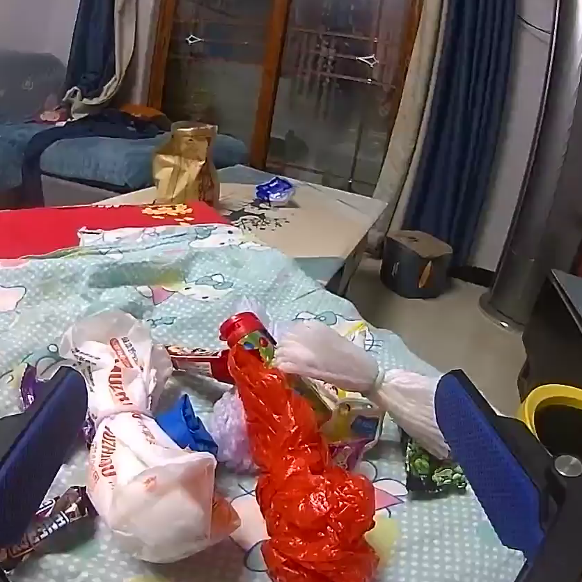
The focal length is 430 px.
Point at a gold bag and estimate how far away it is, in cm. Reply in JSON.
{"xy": [186, 166], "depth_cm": 111.1}
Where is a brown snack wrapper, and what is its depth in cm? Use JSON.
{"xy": [51, 526], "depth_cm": 17.1}
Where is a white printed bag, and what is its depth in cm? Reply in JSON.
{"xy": [145, 486], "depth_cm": 15.5}
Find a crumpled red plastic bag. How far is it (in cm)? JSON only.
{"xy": [310, 502], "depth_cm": 17.0}
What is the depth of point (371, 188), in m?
2.508
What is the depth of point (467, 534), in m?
0.204
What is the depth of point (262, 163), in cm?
265.6
